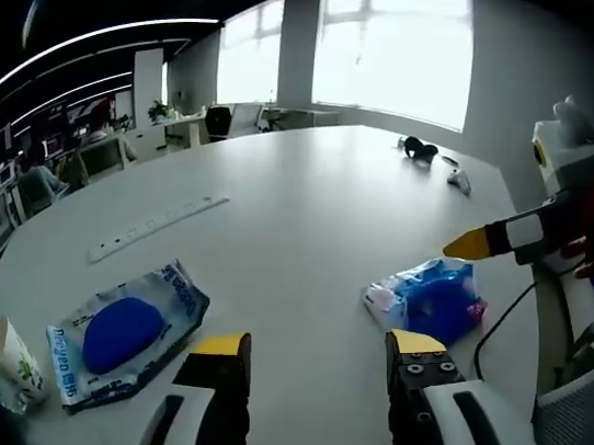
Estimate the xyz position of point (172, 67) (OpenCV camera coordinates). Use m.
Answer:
(-3.497, -4.333, 4.669)

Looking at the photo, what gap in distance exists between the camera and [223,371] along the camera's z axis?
0.238 ft

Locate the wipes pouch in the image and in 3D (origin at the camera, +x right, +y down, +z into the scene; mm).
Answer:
[123, 331], at (-176, 104, 163)

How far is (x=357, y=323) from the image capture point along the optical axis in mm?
208

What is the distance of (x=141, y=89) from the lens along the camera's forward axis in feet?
12.133

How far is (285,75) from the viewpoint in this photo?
8.788 feet

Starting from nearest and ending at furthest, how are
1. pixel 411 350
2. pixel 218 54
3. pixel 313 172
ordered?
pixel 411 350, pixel 313 172, pixel 218 54

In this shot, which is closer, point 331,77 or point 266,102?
point 331,77

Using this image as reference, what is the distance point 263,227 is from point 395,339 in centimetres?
28.5

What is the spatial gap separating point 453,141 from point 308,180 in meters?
1.869

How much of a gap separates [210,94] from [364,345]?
497.9 cm

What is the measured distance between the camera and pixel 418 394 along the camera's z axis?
53 mm

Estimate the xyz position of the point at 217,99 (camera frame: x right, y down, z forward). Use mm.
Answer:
(-1565, -2405, 3871)

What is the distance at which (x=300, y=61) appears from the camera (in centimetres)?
244.0

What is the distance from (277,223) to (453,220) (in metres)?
0.353

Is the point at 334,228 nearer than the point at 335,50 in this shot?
Yes

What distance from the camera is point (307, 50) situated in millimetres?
2306

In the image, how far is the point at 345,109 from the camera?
7.547ft
